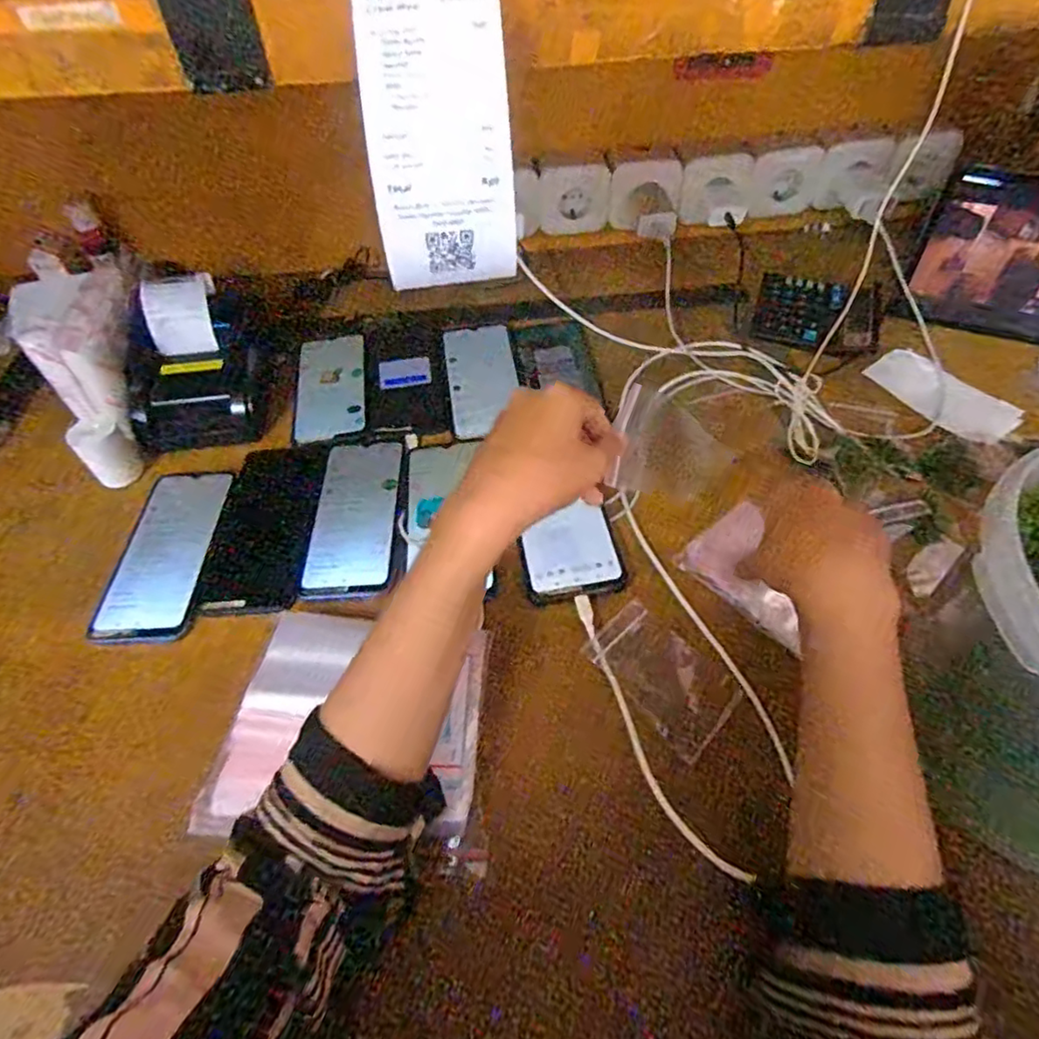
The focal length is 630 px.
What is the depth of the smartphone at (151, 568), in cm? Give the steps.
Edges: (184, 474), (131, 643)
True size across the line of sight ≈ 14.9 cm
Size in the image = √((184 - 131)² + (643 - 474)²) = 177 px
Distance from the camera = focal length · true size / size in the image = 630 · 14.9 / 177 = 53.0 cm
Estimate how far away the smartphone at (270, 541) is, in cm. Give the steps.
Edges: (279, 449), (240, 614)
True size across the line of sight ≈ 14.6 cm
Size in the image = √((279 - 240)² + (614 - 449)²) = 170 px
Distance from the camera = focal length · true size / size in the image = 630 · 14.6 / 170 = 54.1 cm
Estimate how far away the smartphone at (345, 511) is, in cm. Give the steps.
Edges: (361, 444), (343, 599)
True size across the line of sight ≈ 13.6 cm
Size in the image = √((361 - 343)² + (599 - 444)²) = 156 px
Distance from the camera = focal length · true size / size in the image = 630 · 13.6 / 156 = 54.9 cm
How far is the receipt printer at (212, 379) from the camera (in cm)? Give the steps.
Edges: (174, 272), (174, 452)
True size across the line of sight ≈ 17.4 cm
Size in the image = 452 - 272 = 180 px
Distance from the camera = focal length · true size / size in the image = 630 · 17.4 / 180 = 60.9 cm
